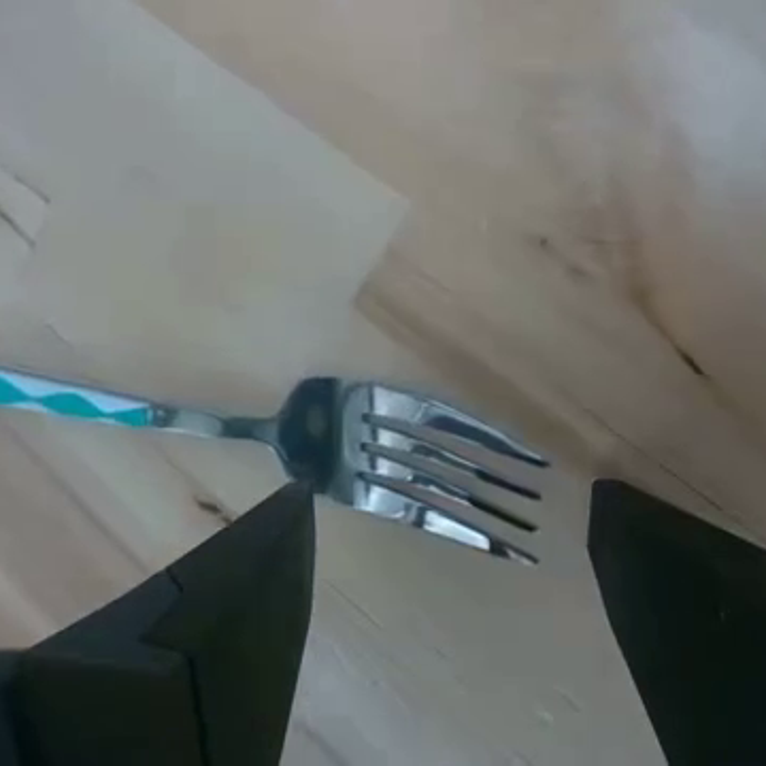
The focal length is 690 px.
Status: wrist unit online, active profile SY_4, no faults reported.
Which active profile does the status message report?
The status message reports the active profile as SY_4.
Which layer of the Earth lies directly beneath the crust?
The mantle lies directly beneath the Earth's crust.
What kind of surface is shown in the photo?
A light wooden surface.
Which side of the fingers is the fork at x=215, y=424 on, and how far over, in centimeters? Roughly is fine. Answer in JSON. Positive means left.
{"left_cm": 4}
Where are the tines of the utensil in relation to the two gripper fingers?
The tines are just above the gap between the two gripper fingers in the image.
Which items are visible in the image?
The image shows a fork with a teal and white patterned handle and two dark gripper fingers.
How far in front of the tool tip does the fork at x=215, y=424 sit along the approach axis, ignoring sideways offset, in centimeters? Roughly is fine. Answer in JSON.
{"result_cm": 3}
